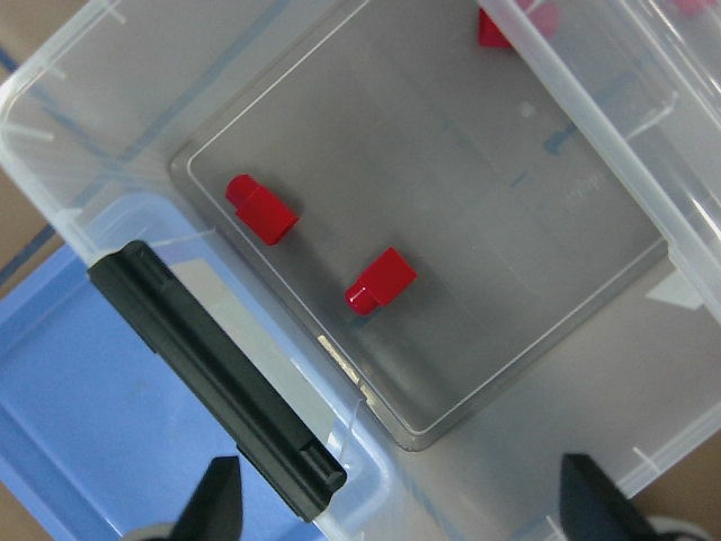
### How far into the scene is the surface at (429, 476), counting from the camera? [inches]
16.8 in

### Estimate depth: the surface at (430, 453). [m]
0.448 m

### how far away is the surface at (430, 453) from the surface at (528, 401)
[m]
0.097 m

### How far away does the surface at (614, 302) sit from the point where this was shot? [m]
0.439 m

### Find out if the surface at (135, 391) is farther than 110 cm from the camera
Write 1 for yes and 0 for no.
0

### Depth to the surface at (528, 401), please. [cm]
41.2 cm

